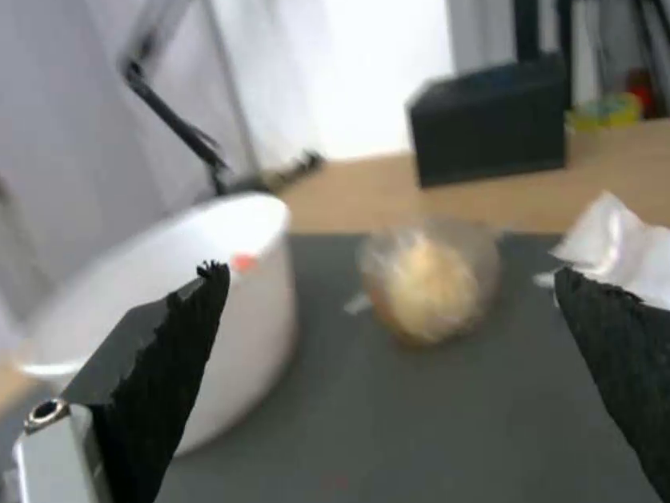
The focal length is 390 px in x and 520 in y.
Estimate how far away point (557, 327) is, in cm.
29.1
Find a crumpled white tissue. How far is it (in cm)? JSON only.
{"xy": [654, 262], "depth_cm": 27.8}
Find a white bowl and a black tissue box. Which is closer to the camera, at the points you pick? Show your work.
White bowl: pixel (250, 334), depth ≈ 30.0 cm
Black tissue box: pixel (490, 122), depth ≈ 51.1 cm
Compare the depths: 30.0 < 51.1
Closer: white bowl
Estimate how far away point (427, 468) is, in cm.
23.8
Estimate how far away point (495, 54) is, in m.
0.800
